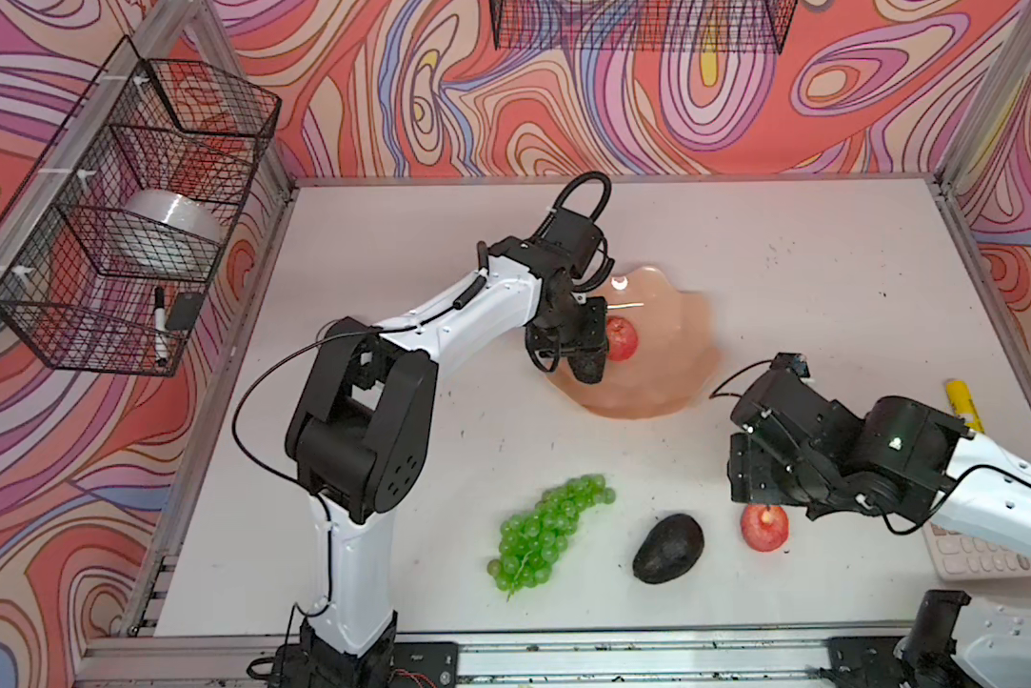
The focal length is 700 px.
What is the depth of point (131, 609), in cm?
83.8
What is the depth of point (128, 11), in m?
0.858
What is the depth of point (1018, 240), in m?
1.098
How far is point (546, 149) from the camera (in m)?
1.231
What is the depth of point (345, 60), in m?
1.087
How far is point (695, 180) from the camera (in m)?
1.276
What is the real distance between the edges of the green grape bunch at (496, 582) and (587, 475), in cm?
16.1
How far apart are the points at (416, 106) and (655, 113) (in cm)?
39.9
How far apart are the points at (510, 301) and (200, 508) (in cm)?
54.9
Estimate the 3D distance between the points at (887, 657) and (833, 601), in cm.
7.3
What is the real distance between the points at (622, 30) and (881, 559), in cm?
80.5
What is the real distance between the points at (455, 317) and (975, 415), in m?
0.739
